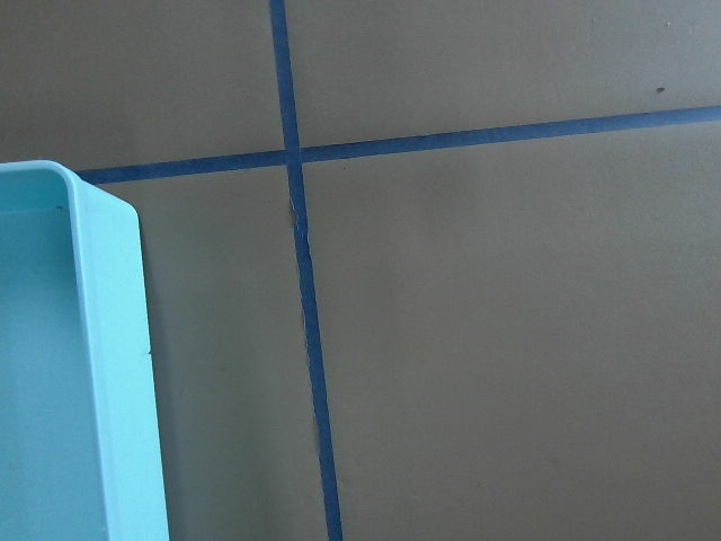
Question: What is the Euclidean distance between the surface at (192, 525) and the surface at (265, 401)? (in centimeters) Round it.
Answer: 10 cm

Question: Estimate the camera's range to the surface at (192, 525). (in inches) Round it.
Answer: 14 in

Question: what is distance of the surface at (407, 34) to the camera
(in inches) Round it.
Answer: 14 in

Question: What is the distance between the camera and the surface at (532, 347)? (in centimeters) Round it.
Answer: 37 cm

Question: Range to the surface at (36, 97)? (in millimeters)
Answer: 348 mm

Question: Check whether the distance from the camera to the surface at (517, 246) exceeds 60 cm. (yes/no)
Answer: no

